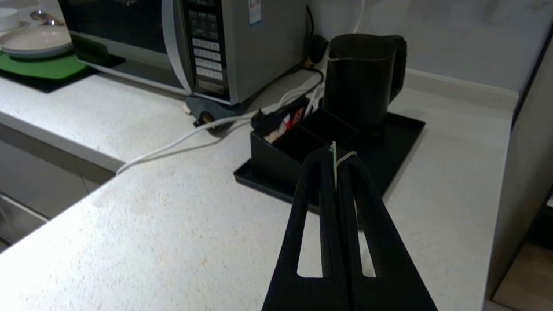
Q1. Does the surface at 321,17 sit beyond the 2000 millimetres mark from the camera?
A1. nope

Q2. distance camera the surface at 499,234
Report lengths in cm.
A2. The surface at 499,234 sits about 103 centimetres away.

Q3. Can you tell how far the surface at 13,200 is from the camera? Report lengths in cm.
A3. Depth: 126 centimetres.

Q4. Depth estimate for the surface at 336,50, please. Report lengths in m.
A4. Depth: 0.65 metres.

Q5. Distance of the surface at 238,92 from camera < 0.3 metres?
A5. nope

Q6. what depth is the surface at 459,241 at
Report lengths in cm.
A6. Close to 53 centimetres.

